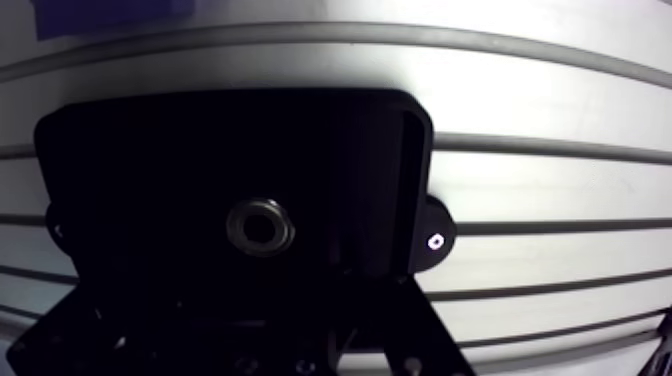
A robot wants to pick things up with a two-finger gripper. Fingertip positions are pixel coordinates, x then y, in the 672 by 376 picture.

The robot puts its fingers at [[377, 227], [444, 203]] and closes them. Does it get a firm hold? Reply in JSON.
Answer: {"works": true}

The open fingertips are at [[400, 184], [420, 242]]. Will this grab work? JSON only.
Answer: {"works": false, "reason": "too_narrow"}

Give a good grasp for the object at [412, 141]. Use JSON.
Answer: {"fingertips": [[372, 179], [456, 149]]}

